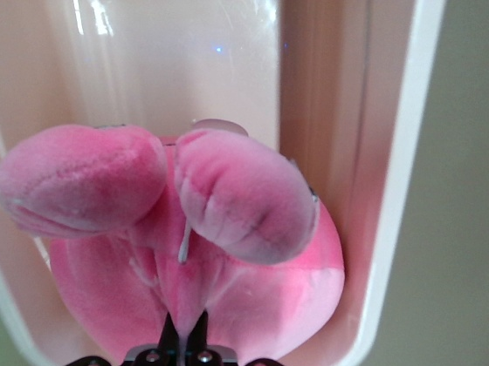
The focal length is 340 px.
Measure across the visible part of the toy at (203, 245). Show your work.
Actual size: about 14.2 cm
Edges: (50, 245), (341, 246)
Size in pixels = sqrt((341 - 50)^2 + (246 - 245)^2) = 291 px
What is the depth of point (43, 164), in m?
0.111
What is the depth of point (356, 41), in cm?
23.2
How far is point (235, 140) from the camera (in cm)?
12.6
